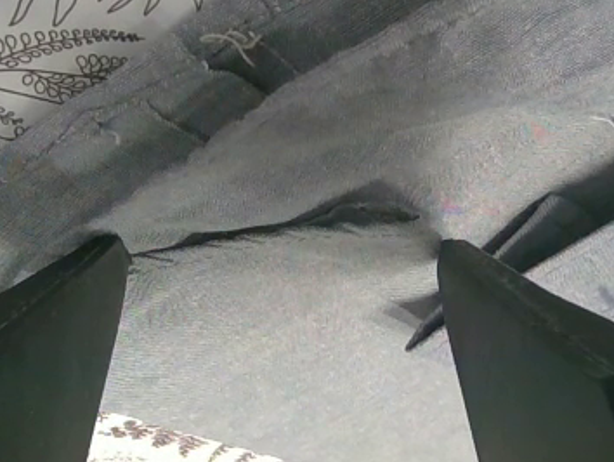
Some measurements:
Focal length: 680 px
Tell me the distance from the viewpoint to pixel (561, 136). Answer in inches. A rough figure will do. Approx. 6 in.
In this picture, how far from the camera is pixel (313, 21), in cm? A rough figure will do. Approx. 11 cm.
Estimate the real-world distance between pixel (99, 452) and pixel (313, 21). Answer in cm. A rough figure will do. Approx. 18 cm.
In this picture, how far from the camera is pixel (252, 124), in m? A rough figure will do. Approx. 0.12 m.
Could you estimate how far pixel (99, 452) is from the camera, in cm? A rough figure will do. Approx. 23 cm.
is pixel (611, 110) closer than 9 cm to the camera No.
